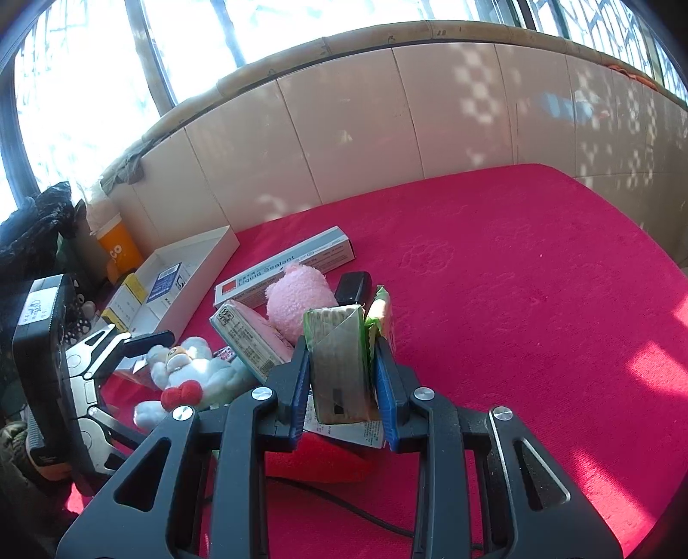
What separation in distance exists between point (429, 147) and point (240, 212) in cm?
37.8

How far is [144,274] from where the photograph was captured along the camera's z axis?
465 mm

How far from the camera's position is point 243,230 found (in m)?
0.509

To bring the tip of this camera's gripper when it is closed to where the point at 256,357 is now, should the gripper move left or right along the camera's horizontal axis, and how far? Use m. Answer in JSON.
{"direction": "left", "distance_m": 0.057}

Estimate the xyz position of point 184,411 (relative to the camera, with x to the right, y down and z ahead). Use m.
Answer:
(-0.048, 0.040, 0.064)

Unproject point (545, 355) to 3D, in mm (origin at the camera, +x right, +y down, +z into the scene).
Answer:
(148, 54, 145)

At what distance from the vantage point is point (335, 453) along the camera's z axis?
125 mm

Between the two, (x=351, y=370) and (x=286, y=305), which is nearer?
(x=351, y=370)

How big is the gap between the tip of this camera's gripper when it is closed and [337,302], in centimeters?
10.6

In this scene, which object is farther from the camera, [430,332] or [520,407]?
[430,332]

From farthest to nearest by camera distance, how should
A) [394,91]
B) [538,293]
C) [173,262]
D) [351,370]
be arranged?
[173,262], [394,91], [538,293], [351,370]

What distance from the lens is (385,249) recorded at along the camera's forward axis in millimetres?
306

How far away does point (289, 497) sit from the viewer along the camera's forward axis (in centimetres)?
12.8

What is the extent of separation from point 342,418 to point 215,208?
50.2 centimetres

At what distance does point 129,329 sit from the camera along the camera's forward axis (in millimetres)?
359

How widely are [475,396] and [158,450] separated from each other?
0.174 meters

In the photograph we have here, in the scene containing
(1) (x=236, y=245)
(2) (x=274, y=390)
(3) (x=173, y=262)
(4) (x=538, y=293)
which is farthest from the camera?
(3) (x=173, y=262)

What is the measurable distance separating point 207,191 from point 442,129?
1.505ft

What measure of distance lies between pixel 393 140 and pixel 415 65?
0.147m

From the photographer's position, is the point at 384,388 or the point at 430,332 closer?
the point at 384,388

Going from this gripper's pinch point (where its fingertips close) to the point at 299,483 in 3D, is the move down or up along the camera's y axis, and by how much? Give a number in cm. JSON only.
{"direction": "down", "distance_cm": 9.6}

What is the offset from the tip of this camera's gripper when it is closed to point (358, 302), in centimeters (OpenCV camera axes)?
(1.4, -1.9, 9.7)

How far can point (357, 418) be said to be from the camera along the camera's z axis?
103 mm

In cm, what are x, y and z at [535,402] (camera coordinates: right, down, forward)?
(12.7, 7.9, 12.5)

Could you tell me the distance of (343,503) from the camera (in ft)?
0.390

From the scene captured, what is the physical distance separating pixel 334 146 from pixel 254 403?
0.435 m

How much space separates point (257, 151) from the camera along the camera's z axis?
1.364 feet
